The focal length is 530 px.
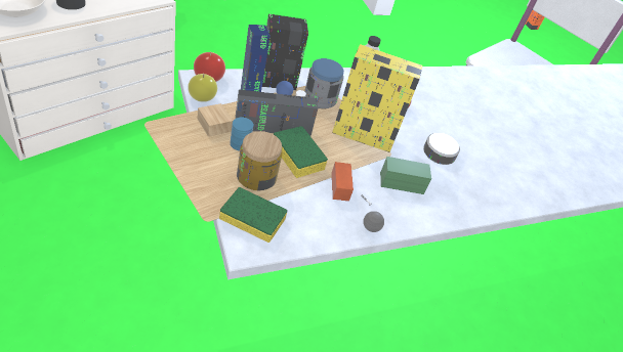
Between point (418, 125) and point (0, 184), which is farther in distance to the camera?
point (0, 184)

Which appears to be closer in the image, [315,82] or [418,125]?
[315,82]

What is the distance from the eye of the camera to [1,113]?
190.4cm

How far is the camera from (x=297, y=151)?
1.136m

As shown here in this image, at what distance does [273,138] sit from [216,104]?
21.2 cm

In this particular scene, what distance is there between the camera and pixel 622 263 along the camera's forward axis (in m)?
2.208

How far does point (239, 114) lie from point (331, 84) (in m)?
0.239

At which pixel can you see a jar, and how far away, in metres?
(259, 161), 1.022 metres

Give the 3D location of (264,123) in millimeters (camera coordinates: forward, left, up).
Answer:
(1190, 104, 119)

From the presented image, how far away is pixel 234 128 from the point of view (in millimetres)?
1118

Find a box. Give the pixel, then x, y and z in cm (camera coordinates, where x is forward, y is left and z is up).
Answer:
(285, 50), at (125.4, 6.2, 30.0)

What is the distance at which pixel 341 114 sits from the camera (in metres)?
1.209

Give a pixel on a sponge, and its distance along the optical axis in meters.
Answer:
(253, 214), 1.004 meters

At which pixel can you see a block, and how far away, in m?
(214,120), 1.158 m

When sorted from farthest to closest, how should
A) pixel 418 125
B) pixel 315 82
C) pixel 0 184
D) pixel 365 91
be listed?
pixel 0 184 > pixel 418 125 > pixel 315 82 > pixel 365 91

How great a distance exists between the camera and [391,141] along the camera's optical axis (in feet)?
4.010

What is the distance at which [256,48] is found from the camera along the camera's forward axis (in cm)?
116.6

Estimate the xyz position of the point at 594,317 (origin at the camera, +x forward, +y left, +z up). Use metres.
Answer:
(1.977, -1.100, -0.553)

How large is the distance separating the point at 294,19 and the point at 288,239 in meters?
0.550

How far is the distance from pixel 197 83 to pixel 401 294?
1.104m

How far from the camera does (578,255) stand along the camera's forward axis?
2.192 metres
